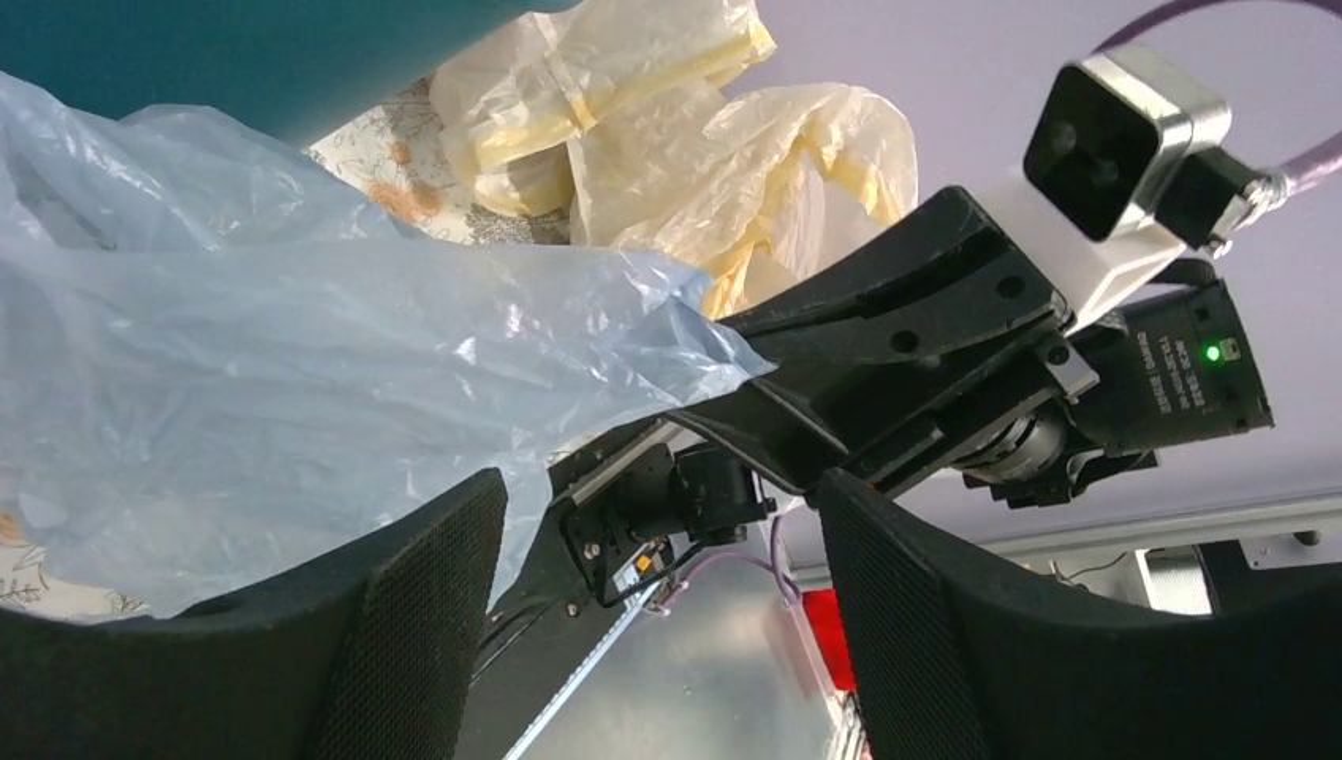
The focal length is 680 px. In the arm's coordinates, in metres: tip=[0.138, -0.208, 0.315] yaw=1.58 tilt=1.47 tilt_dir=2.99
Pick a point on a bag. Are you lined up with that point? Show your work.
Bag: at (285, 380)
Where the gripper would land if it went straight down: (81, 615)
Error right in the image: about -0.047 m, ignoring height (the point only appears right of the landing spot because of the viewpoint)
Error up in the image: about 0.025 m
Image right, in the arm's axes = (cos(yaw), sin(yaw)) = (cos(1.58), sin(1.58)) = (-0.009, 1.000)
Image up, in the arm's axes = (-sin(yaw), cos(yaw)) = (-1.000, -0.009)
Move = error right * image right + error up * image up = -0.047 * (-0.009, 1.000) + 0.025 * (-1.000, -0.009) = (-0.025, -0.047) m
Goal = tip + move = (0.138, -0.208) + (-0.025, -0.047) = (0.113, -0.255) m
Distance to move = sqrt((-0.025)^2 + (-0.047)^2) = 0.053 m
Lined up (within 0.02 m)? 0.053 >= 0.02, so no
